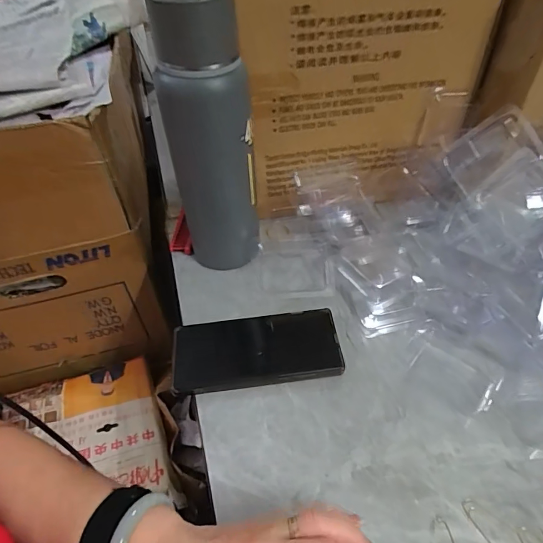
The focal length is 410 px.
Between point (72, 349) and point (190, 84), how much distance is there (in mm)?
522

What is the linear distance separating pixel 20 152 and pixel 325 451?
1.459 feet

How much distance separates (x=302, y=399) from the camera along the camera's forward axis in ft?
1.216

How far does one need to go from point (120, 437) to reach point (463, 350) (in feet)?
1.717

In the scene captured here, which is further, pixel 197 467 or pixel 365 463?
pixel 197 467

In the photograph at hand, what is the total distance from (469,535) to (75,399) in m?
0.611

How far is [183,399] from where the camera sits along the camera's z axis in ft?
2.307

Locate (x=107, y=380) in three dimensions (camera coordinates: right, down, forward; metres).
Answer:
(-0.282, 0.190, 0.701)

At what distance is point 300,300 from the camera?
0.448 meters

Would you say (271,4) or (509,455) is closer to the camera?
(509,455)

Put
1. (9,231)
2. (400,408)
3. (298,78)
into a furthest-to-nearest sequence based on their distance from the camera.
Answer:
(9,231) > (298,78) > (400,408)

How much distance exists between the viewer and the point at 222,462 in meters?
0.332

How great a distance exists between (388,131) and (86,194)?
0.379 meters

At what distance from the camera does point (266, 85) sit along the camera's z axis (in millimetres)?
441

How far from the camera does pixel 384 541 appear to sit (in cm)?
28.8

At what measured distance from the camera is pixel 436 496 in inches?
12.08

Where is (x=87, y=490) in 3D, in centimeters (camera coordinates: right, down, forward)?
(-13.4, 16.0, 29.0)

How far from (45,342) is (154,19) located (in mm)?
526

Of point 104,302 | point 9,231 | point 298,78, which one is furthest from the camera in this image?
point 104,302

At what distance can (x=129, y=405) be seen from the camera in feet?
2.163

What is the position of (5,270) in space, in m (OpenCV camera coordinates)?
(-0.350, 0.001, 0.553)

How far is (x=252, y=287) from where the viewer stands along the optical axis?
1.556 ft

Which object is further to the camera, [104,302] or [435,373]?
[104,302]
